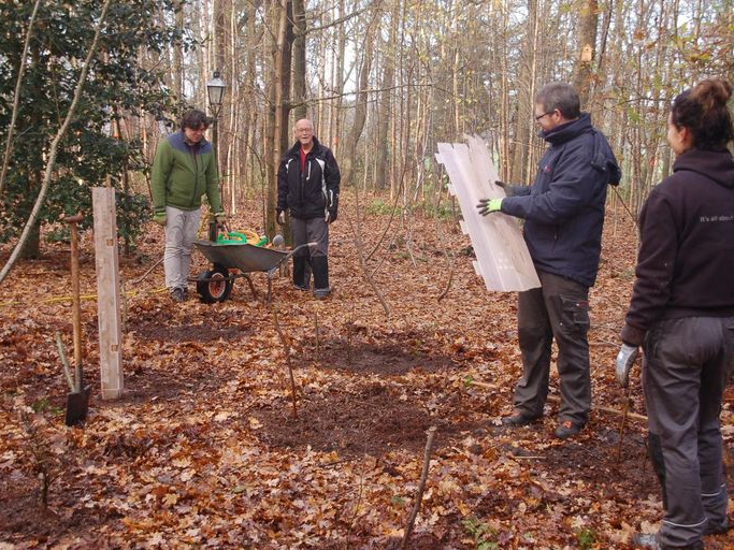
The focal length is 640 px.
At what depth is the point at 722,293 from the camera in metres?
2.52

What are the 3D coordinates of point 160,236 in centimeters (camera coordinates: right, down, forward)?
(-395, -73, 1243)

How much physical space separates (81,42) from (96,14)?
1.52 feet

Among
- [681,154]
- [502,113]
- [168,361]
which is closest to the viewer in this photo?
[681,154]

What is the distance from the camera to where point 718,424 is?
2716 millimetres

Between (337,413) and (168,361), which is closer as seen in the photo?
(337,413)

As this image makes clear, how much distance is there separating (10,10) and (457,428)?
7845 mm

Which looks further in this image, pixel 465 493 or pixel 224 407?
pixel 224 407

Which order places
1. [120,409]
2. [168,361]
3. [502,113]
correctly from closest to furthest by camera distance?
[120,409] < [168,361] < [502,113]

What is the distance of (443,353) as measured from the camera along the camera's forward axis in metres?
5.90

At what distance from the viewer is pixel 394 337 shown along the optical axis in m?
6.42

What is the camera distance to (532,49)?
49.5 ft

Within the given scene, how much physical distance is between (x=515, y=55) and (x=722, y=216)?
21591 millimetres

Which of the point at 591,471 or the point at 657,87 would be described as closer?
the point at 591,471

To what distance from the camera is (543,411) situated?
4.23m

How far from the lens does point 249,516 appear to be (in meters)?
3.19

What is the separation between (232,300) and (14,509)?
4.60 m

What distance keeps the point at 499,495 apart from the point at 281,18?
7.22 meters

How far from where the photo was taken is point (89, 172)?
9072 millimetres

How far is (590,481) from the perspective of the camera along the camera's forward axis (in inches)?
135

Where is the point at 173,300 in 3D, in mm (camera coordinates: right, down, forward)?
(-2220, 290, 7451)

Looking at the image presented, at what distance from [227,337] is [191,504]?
306 centimetres

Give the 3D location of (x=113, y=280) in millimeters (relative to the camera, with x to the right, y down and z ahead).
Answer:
(-1740, 40, 4465)
